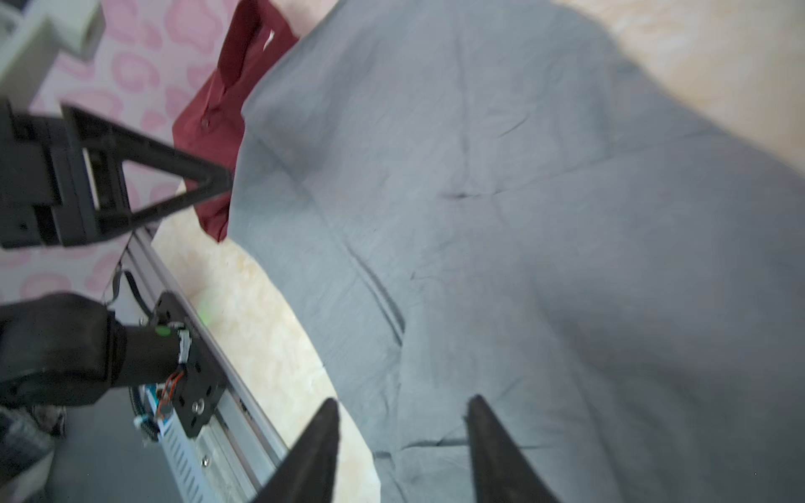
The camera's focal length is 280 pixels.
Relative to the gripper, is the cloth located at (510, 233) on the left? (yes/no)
No.
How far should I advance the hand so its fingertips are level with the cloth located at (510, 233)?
4.6 inches.
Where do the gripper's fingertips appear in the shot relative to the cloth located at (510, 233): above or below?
Below.
